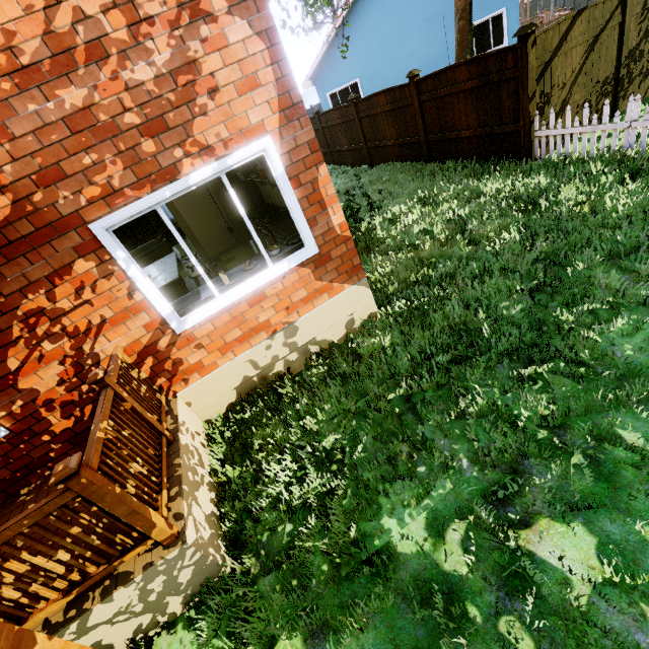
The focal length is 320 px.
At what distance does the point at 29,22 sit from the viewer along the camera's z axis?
2.48 metres

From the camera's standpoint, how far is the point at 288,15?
8133 millimetres

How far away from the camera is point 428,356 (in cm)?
398

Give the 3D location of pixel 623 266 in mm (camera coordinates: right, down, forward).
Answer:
(3638, -710, 3953)

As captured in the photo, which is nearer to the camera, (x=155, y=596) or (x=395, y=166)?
(x=155, y=596)

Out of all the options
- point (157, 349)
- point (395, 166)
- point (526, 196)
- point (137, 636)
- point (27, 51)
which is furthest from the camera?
point (395, 166)

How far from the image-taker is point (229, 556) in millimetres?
3014

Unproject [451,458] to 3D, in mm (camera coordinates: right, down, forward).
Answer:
(1181, 1247, 3012)

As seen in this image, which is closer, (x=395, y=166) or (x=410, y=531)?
(x=410, y=531)

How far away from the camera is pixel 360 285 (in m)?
4.68

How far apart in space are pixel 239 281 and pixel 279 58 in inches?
92.3

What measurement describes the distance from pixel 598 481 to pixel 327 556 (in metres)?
2.18

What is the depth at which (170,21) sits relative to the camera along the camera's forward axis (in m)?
2.79

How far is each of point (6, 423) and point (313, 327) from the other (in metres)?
3.61

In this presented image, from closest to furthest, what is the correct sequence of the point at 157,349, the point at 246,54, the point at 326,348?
the point at 246,54
the point at 157,349
the point at 326,348

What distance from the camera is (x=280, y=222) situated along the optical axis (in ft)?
17.6

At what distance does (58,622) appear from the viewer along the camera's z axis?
2396 mm

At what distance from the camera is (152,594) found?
2.60m

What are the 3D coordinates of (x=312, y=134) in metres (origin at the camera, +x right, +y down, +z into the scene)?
(-0.13, -2.12, 3.62)

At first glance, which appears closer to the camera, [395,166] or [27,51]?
[27,51]

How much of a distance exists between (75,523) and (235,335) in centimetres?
241

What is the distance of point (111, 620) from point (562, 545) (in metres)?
3.42

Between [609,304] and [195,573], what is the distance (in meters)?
4.97
